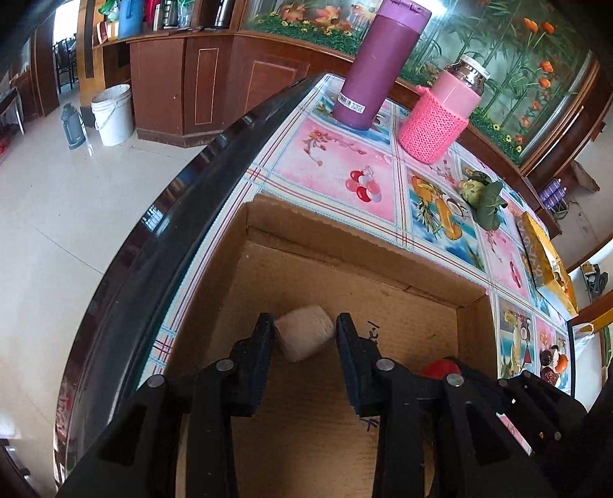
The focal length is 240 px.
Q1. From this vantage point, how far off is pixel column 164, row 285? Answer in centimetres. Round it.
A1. 13 cm.

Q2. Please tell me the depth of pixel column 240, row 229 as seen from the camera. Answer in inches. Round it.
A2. 5 in.

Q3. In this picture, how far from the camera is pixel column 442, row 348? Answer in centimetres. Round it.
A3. 16 cm.

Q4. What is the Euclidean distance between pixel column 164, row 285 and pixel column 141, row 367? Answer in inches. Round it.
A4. 2 in.

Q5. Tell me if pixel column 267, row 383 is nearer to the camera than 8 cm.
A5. No.

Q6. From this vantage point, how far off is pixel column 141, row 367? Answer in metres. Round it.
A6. 0.10 m.

